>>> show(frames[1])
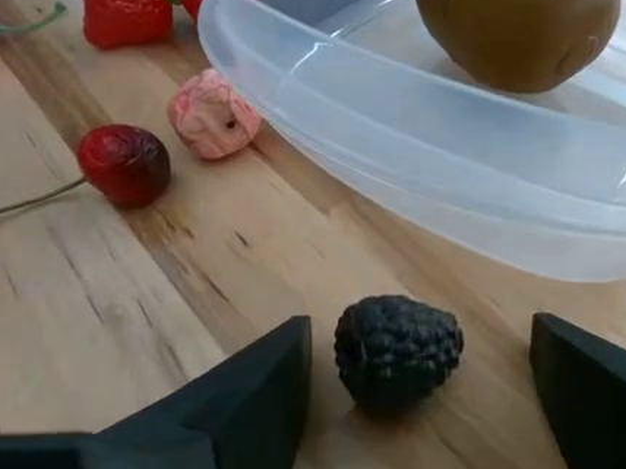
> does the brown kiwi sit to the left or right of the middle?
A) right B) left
A
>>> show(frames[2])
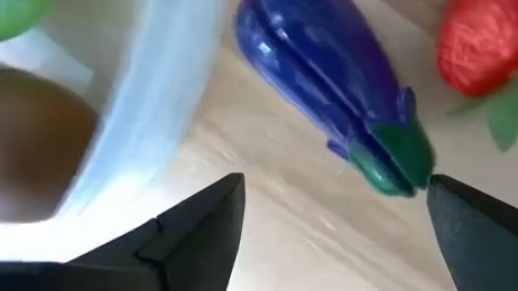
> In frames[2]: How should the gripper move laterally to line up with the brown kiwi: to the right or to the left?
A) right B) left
B
